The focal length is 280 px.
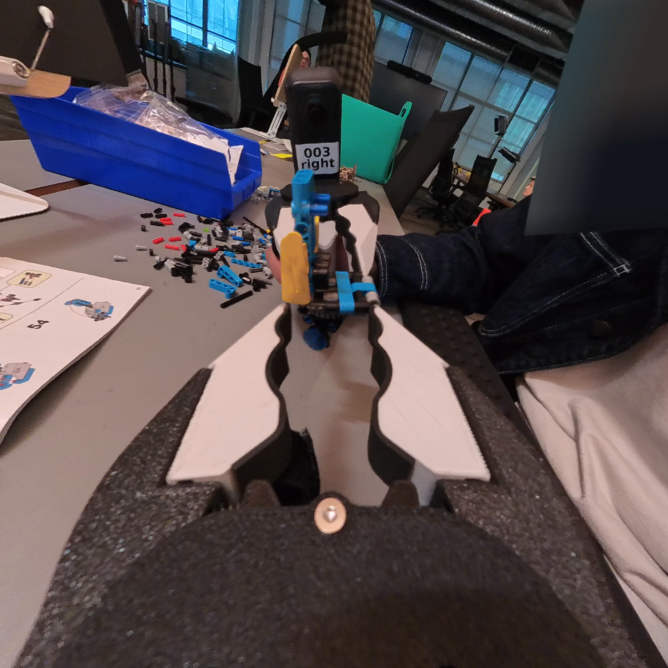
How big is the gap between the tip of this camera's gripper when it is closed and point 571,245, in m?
0.286

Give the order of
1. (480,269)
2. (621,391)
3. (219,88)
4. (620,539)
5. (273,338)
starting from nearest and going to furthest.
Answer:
(273,338)
(620,539)
(621,391)
(480,269)
(219,88)

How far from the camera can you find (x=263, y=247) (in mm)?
427

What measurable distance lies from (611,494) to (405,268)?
30.5 cm

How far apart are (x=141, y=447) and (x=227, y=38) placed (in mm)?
7036

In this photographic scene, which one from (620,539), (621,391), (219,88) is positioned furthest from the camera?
(219,88)

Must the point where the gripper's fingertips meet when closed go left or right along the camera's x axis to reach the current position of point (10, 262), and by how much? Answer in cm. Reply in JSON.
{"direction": "left", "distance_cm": 29.7}

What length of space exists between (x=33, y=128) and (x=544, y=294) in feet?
2.266

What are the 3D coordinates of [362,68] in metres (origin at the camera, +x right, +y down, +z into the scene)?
(0.154, -1.421, 1.501)

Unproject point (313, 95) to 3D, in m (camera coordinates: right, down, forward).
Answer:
(-0.016, -0.186, 0.218)

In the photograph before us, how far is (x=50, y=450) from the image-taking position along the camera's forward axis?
15.9cm

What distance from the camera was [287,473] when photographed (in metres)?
0.181

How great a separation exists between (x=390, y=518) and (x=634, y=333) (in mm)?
350

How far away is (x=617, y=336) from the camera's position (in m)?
0.278

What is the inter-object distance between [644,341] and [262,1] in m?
7.261

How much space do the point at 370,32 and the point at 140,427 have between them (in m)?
2.151

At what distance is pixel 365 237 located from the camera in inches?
7.80

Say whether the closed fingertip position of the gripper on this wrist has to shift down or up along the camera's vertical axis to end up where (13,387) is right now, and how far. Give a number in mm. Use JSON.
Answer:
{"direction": "down", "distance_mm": 46}

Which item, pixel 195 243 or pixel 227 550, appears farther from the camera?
pixel 195 243

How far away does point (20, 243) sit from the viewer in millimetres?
284

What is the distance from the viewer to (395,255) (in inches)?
14.19

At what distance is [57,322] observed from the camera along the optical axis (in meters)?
0.220

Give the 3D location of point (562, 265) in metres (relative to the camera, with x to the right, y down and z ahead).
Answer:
(0.238, -0.071, 0.292)

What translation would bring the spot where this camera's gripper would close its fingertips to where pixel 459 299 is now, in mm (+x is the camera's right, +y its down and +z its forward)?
(179, -36, 249)

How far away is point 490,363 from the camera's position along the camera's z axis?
32.6cm

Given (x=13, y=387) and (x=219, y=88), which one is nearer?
(x=13, y=387)

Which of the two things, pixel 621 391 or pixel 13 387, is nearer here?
pixel 13 387
